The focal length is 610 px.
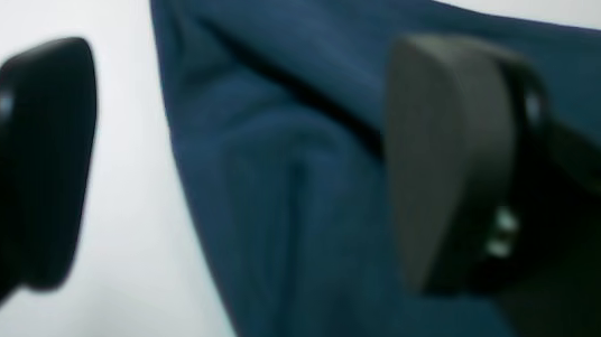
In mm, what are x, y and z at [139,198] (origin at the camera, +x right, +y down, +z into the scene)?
(-59, 11, 220)

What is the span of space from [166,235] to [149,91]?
55 millimetres

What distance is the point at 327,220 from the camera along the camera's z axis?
0.727 feet

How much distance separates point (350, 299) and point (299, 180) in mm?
44

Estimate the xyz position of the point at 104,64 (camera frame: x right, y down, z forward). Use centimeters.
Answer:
(-7.6, -4.0, 22.8)

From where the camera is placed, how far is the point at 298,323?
0.212 m

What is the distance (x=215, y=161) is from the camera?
0.217 metres

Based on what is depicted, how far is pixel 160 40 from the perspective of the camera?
0.749 ft

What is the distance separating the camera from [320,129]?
0.228m

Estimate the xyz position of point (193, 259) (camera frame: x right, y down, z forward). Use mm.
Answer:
(-39, 32, 219)

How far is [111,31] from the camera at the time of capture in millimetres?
231

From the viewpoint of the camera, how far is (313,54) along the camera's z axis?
8.98 inches

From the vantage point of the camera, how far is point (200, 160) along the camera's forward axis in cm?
21.8

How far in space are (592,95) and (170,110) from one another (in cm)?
18.0

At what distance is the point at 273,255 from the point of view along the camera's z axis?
0.700ft
